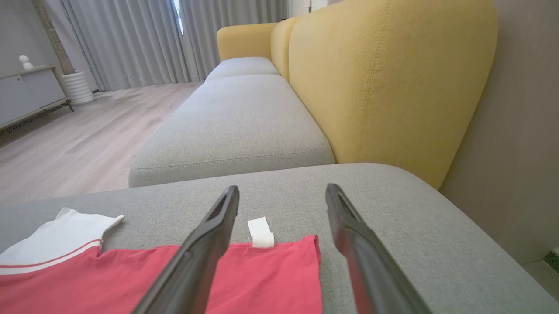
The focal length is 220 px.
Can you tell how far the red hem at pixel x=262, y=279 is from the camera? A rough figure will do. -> 8 inches
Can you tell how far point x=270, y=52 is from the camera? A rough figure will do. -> 94 inches
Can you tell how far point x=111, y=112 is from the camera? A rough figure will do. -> 85 inches
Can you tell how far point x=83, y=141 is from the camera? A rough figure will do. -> 62 inches
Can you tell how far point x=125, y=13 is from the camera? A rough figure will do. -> 108 inches
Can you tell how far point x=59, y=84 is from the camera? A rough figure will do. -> 85 inches
